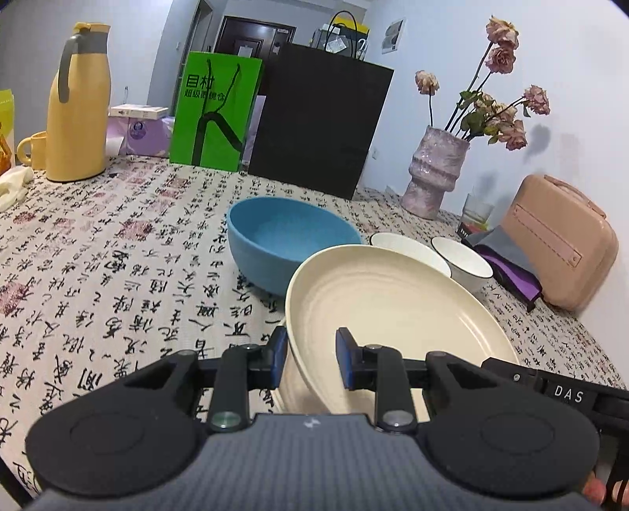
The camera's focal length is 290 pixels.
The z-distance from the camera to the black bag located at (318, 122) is 61.2 centimeters.
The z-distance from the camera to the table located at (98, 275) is 25.9 centimeters.
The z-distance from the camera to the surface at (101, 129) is 43.2 centimeters.
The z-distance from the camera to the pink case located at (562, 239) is 49.1 centimeters.
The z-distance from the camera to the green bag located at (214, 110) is 58.4 centimeters.
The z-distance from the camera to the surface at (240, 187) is 58.9 centimeters.
